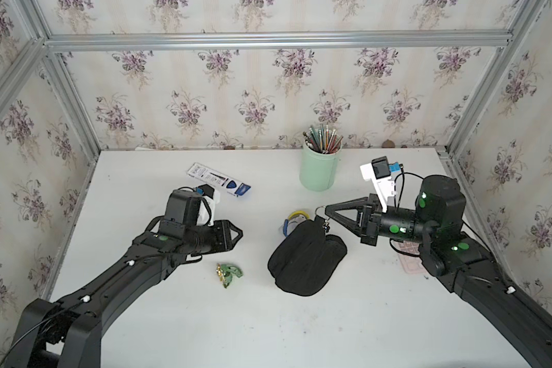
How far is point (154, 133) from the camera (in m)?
1.237
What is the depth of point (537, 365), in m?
0.458
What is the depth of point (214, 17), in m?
0.954
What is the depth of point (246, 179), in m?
1.137
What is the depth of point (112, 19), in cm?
95.3
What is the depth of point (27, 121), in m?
0.931
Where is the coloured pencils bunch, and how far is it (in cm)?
(325, 141), 107.1 cm
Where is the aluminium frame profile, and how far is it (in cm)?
(49, 41), 95.0 cm
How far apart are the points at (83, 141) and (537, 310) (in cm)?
120.7
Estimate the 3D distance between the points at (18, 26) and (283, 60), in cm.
65.6
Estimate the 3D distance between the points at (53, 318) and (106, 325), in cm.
6.8
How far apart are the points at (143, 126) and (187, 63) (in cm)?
27.5
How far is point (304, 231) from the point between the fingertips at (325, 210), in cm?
6.8
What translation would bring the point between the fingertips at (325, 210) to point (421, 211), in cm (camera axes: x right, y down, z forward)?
14.0, -0.5, -9.8
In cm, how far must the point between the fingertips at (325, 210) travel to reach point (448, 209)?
21.6
